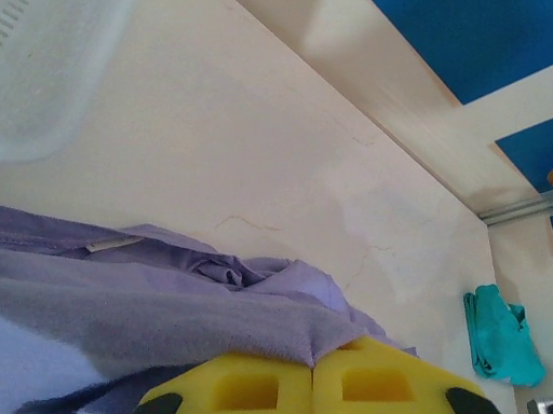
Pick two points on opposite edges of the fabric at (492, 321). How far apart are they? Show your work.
Physical size ≈ 18.7 cm
Opposite edges: (480, 285), (515, 384)
Apparent size = sqrt((515 - 480)^2 + (384 - 285)^2) = 105 px
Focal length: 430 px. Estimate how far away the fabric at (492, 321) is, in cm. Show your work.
Distance = focal length * physical size / apparent size = 430 * 18.7 / 105 = 76.6 cm
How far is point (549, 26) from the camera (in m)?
0.566
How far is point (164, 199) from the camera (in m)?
0.370
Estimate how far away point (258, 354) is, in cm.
7.6
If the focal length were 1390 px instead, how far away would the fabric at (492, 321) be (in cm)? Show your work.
Distance = focal length * physical size / apparent size = 1390 * 18.7 / 105 = 247.6 cm
